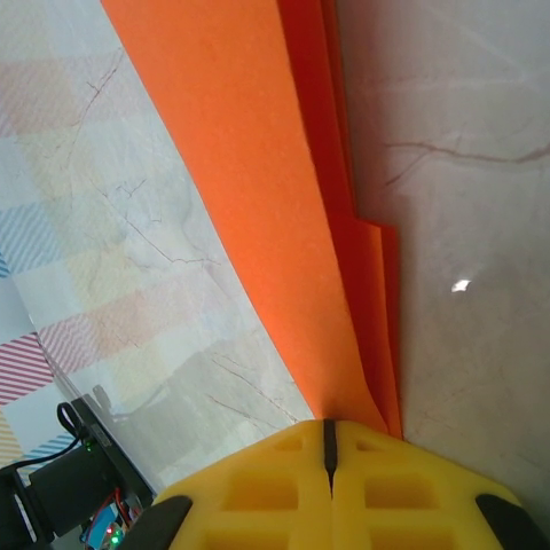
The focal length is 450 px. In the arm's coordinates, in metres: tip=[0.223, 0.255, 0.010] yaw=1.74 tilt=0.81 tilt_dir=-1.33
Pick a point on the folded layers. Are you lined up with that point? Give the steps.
Folded layers: at (275, 172)
Spot straight below the gripper: (344, 437)
Error right in the picture ≈ -0.011 m
Error up in the picture ≈ 0.056 m
Picture right, in the arm's axes = (cos(yaw), sin(yaw)) = (cos(1.74), sin(1.74)) = (-0.168, 0.986)
Picture up, in the arm's axes = (-sin(yaw), cos(yaw)) = (-0.986, -0.168)
Move = error right * picture right + error up * picture up = -0.011 * (-0.168, 0.986) + 0.056 * (-0.986, -0.168) = (-0.053, -0.020) m
Goal = tip + move = (0.223, 0.255) + (-0.053, -0.020) = (0.170, 0.235) m
Length of the move = sqrt((-0.053)^2 + (-0.020)^2) = 0.057 m
Lined up (within 0.02 m)? 0.057 >= 0.02, so no
